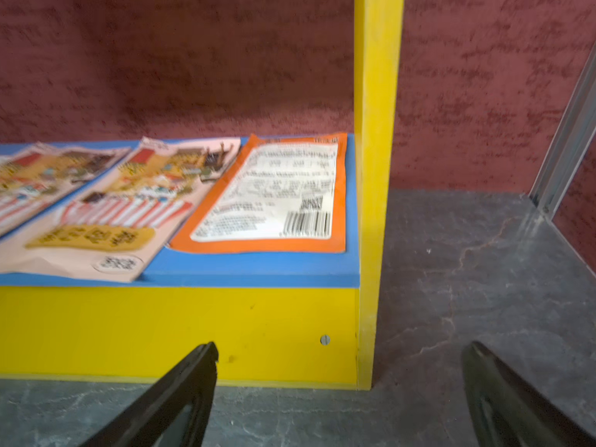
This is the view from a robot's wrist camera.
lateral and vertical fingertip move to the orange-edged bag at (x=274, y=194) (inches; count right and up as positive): [-1.9, +0.3]
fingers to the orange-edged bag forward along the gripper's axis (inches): 5.0
